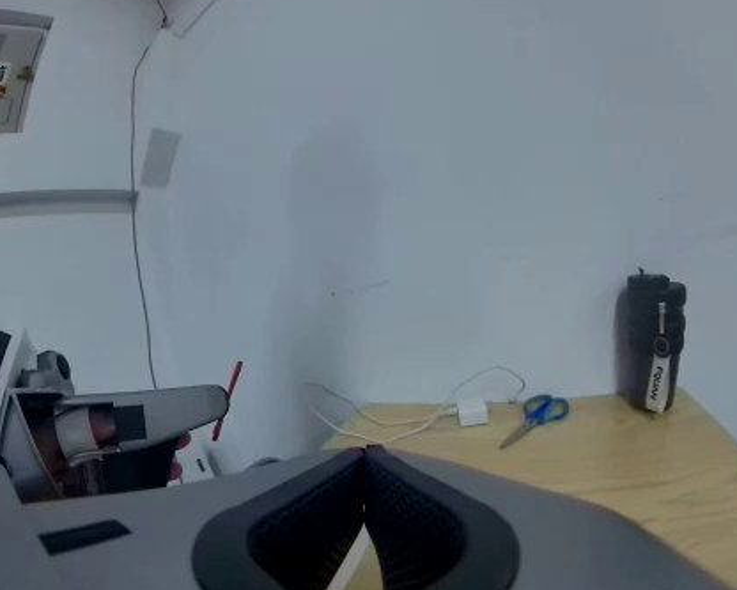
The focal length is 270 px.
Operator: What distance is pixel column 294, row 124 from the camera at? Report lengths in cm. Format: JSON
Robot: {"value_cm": 52.1}
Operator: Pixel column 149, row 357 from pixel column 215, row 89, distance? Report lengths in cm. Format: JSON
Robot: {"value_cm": 82.1}
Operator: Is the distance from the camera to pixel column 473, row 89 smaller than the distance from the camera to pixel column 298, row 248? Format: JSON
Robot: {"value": true}
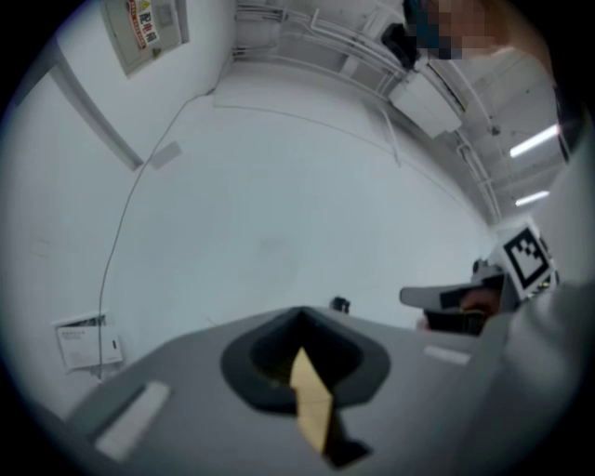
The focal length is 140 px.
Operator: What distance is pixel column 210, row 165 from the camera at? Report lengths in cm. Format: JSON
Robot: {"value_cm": 63.5}
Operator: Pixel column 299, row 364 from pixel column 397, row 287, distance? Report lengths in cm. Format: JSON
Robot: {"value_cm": 79.1}
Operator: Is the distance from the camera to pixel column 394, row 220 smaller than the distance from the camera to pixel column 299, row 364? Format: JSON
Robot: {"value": false}
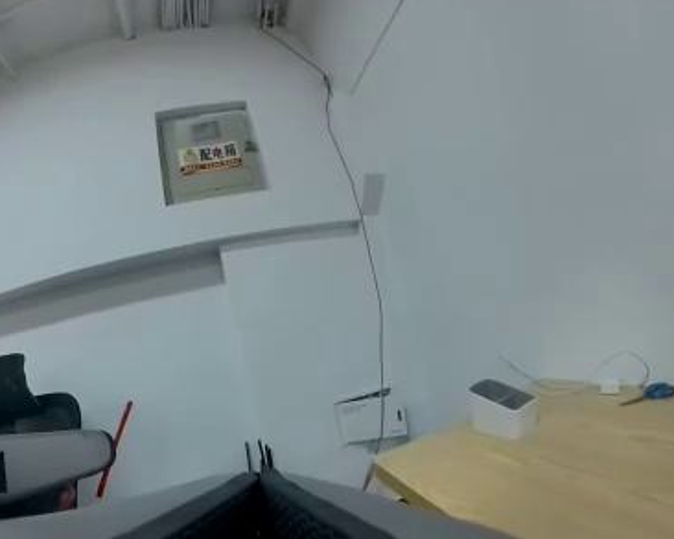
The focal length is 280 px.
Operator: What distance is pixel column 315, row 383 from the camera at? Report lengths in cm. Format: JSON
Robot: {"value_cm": 110.4}
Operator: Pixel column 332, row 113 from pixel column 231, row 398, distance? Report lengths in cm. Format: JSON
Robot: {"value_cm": 147.3}
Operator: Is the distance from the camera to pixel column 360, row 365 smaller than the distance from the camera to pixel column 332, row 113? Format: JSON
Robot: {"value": true}
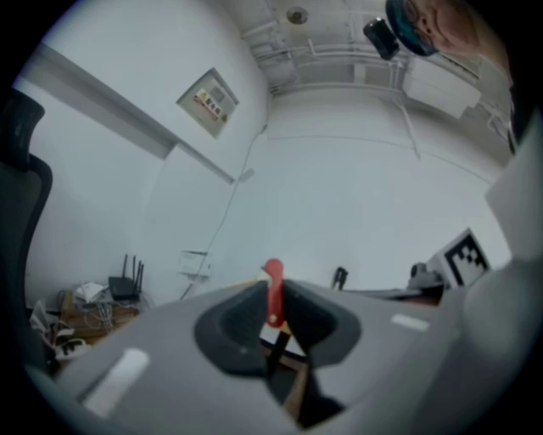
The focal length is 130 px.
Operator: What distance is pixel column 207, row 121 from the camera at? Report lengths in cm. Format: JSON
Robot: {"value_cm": 84.8}
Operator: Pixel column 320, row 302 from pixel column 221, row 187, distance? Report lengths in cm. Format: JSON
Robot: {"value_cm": 128.9}
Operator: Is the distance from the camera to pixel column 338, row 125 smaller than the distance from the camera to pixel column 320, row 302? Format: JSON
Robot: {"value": false}
